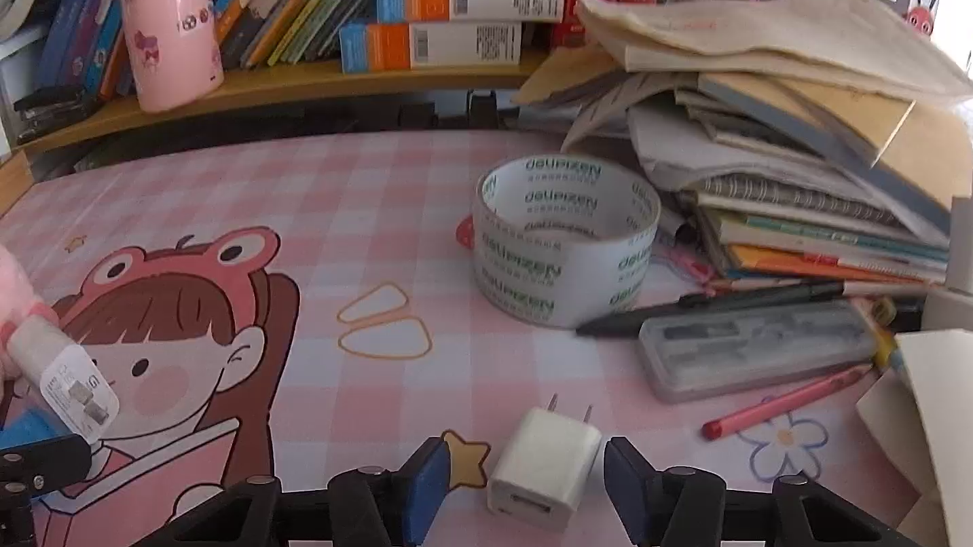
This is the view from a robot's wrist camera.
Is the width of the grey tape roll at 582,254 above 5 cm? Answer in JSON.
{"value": true}
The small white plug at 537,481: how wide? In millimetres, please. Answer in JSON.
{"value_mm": 25}
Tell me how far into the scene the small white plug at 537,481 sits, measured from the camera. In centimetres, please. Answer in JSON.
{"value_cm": 13.6}
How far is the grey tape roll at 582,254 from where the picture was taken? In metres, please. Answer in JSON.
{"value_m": 0.189}
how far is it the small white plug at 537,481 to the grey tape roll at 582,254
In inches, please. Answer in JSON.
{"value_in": 3.5}
